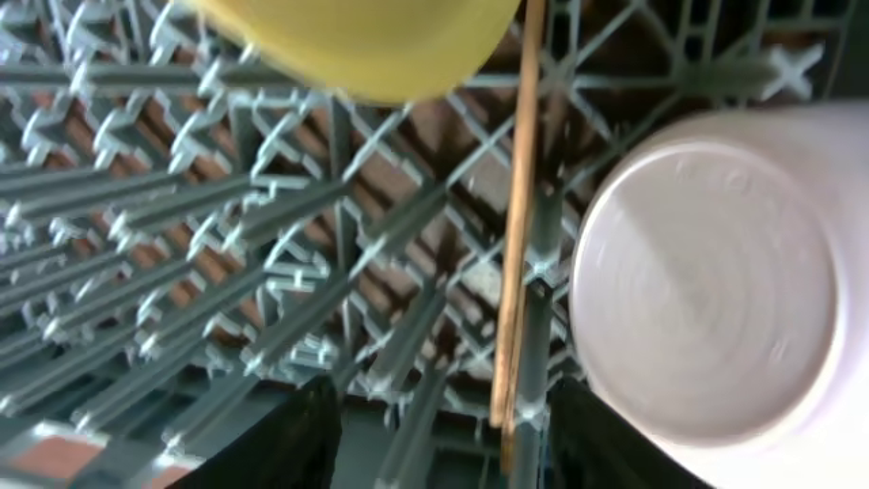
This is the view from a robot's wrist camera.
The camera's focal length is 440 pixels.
To land the fingertips on the white bowl at (706, 272), translate the gripper 0.07 meters right, 0.01 meters up and 0.03 meters forward.
The arm's lateral step to align the jaws with the rack pegs at (204, 232) is 0.13 meters left.
